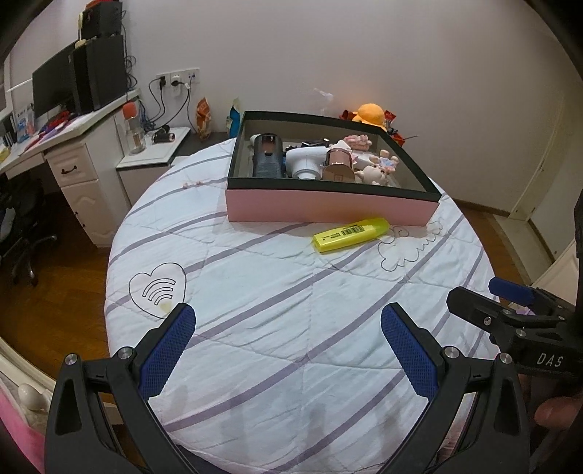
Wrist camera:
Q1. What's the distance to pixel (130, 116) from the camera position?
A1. About 72.1 cm.

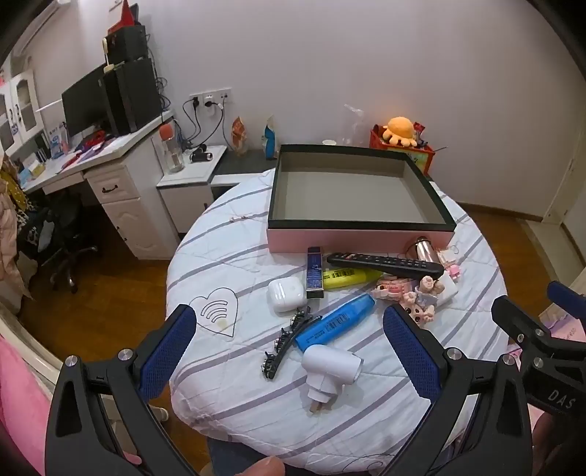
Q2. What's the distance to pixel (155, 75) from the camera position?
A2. About 85.7 cm.

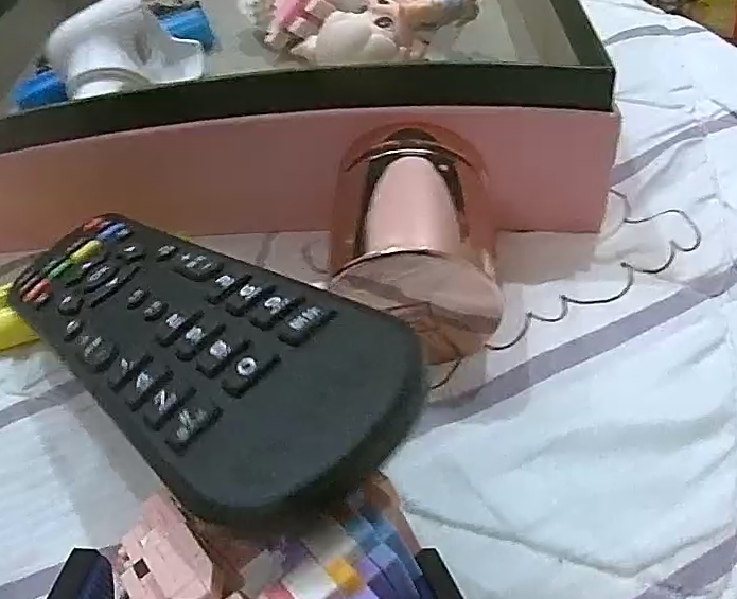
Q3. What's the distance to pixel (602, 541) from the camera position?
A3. About 13.9 cm.

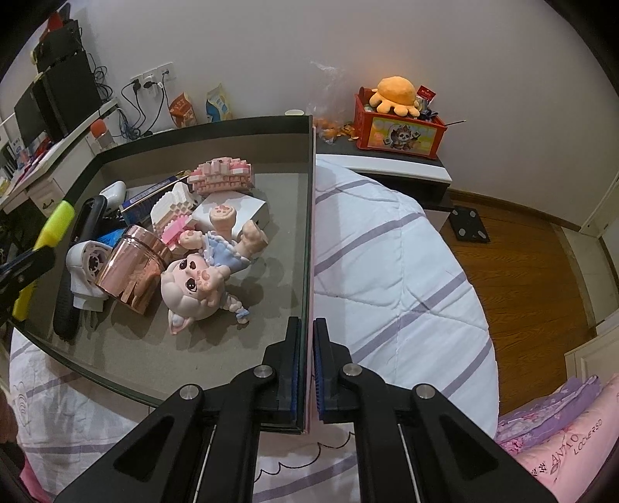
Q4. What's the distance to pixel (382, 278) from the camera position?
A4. About 16.3 cm.

